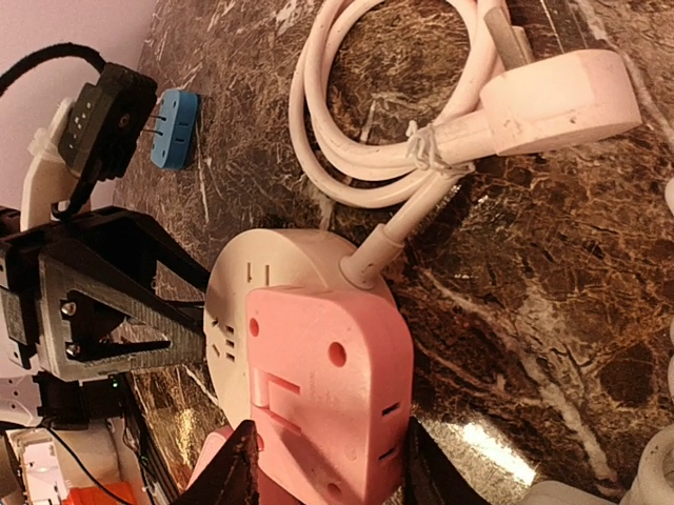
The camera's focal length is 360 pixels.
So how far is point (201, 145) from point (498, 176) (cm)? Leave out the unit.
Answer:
21.0
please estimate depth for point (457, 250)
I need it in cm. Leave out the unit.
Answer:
10.7
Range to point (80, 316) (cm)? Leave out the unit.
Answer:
13.2
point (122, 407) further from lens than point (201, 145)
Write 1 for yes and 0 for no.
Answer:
1
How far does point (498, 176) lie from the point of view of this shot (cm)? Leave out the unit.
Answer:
9.6
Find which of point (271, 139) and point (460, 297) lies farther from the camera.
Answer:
point (271, 139)
